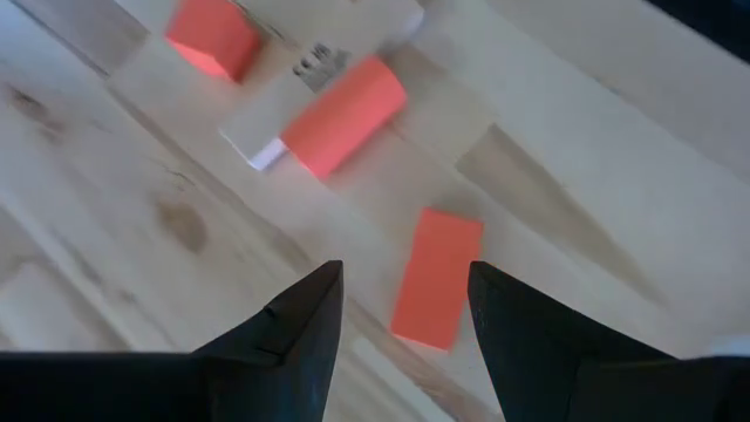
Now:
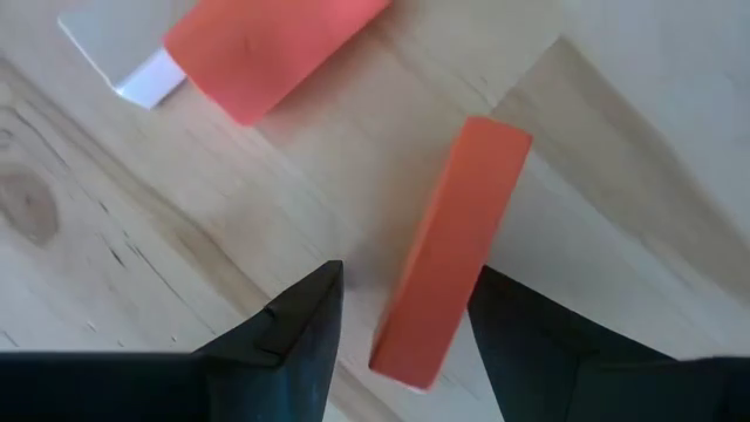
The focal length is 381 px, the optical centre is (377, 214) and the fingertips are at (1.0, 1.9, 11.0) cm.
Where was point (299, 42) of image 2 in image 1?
[350, 130]
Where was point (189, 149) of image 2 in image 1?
[284, 194]
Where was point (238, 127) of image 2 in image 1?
[315, 179]
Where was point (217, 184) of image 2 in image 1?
[301, 215]
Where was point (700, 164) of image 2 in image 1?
[575, 190]
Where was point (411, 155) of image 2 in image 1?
[411, 194]
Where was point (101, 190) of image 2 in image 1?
[232, 219]
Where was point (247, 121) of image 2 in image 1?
[321, 175]
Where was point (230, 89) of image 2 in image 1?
[314, 160]
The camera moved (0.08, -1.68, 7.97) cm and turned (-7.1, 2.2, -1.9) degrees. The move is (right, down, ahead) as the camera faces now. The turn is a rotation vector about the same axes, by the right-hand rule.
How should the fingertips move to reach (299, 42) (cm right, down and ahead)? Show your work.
In image 1: (350, 130)
Lens distortion: small
With the camera's turn undone = (350, 130) rotated by (7.1, -2.2, 1.9) degrees = (338, 77)
Shift in x = 338 - 299 = 39 px
Pixels from centre = 338 - 377 = -39 px
Depth = (focal length · move right - pixels from centre · move ahead) / shift = (381 · 0.08 - (-39) · 7.97) / 39 = (30.48 - (-310.83)) / 39 = 341.31 / 39 = 8.8 cm
Right of the camera = (x - centre x) · depth / focal length = (299 - 377) · 8.8 / 381 = -1.8 cm
Down from the camera = (y - centre y) · depth / focal length = (42 - 214) · 8.8 / 381 = -4.0 cm
Offset = (right, down, depth) - fingertips = (-1.8, -4.0, 8.8) - (1.0, 1.9, 11.0) = (-2.8, -5.9, -2.2) cm
Would closing now pinch that exact spot? no
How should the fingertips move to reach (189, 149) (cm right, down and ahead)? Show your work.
In image 1: (284, 194)
Lens distortion: small
With the camera's turn undone = (284, 194) rotated by (7.1, -2.2, 1.9) degrees = (268, 142)
Shift in x = 268 - 189 = 79 px
Pixels from centre = 268 - 377 = -109 px
Depth = (focal length · move right - pixels from centre · move ahead) / shift = (381 · 0.08 - (-109) · 7.97) / 79 = (30.48 - (-868.73)) / 79 = 899.21 / 79 = 11.4 cm
Right of the camera = (x - centre x) · depth / focal length = (189 - 377) · 11.4 / 381 = -5.6 cm
Down from the camera = (y - centre y) · depth / focal length = (149 - 214) · 11.4 / 381 = -1.9 cm
Offset = (right, down, depth) - fingertips = (-5.6, -1.9, 11.4) - (1.0, 1.9, 11.0) = (-6.6, -3.8, 0.4) cm
Would closing now pinch that exact spot? no
